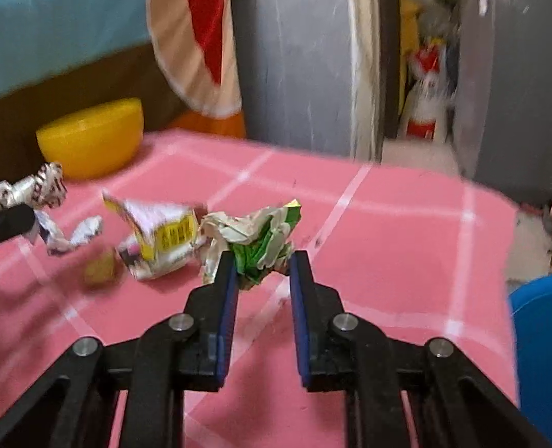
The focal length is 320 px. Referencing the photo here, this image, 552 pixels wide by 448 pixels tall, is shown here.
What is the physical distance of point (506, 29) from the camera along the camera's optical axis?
0.601 meters

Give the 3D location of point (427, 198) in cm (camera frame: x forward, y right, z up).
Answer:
(24.1, 12.6, 1.8)

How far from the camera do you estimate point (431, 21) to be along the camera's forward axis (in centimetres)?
113.7

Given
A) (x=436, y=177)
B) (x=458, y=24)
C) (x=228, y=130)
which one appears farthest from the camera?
(x=458, y=24)

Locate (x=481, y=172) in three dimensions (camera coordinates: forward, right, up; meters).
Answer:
(0.917, 0.716, 0.156)

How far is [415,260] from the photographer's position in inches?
7.49

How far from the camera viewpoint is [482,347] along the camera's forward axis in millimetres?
129

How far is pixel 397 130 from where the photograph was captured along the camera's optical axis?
1.452 m

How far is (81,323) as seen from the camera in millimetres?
169

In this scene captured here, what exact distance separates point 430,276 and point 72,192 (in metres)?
0.339

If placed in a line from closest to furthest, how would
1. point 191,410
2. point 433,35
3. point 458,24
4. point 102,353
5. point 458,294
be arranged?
point 102,353
point 191,410
point 458,294
point 458,24
point 433,35

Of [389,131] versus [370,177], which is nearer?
[370,177]

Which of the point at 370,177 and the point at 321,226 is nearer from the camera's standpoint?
the point at 321,226

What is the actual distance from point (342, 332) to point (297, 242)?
155 mm

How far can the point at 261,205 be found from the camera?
0.272 metres

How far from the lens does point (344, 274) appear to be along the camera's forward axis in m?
0.199

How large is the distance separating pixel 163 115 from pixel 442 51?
1363 millimetres

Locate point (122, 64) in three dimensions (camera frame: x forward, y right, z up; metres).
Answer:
(0.362, -0.216, 0.220)

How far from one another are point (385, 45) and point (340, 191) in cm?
57.9

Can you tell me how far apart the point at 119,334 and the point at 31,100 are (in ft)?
0.969

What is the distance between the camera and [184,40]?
0.427 m

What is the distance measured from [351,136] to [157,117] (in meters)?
0.430

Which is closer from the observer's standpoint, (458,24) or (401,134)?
(458,24)
